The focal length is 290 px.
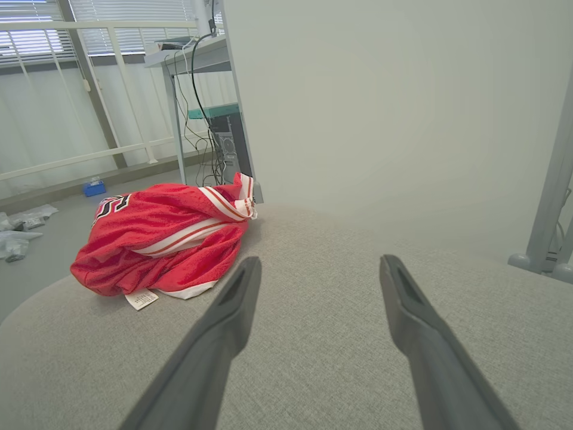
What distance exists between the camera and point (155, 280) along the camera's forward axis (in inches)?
14.24

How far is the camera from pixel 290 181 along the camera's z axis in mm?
1027

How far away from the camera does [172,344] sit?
11.01 inches

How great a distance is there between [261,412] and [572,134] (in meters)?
0.575

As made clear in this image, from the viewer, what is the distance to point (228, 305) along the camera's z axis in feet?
0.272

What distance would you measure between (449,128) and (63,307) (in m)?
0.678

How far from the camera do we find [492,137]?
49.7 centimetres

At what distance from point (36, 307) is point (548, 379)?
537mm

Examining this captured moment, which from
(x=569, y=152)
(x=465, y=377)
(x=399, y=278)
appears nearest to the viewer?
(x=465, y=377)

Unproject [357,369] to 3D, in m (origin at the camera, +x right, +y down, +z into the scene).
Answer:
(0.054, 0.118, 0.219)

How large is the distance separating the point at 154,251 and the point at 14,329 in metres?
0.186

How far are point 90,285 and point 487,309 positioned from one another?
0.406 meters

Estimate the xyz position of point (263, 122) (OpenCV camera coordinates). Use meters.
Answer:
(-0.077, -0.318, 1.026)

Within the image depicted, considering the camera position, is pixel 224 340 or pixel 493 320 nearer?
pixel 224 340

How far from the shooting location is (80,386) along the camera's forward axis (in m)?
0.261

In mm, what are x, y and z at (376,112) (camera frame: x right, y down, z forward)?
(210, -237, 667)

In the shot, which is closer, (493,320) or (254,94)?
(493,320)

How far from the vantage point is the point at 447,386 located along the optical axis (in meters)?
0.059

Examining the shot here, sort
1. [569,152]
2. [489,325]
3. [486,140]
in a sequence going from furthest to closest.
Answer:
[486,140]
[569,152]
[489,325]

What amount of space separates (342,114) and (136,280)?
23.82 inches

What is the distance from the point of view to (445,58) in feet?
1.680

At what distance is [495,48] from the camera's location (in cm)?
44.7

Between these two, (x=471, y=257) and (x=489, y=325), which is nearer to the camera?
(x=489, y=325)
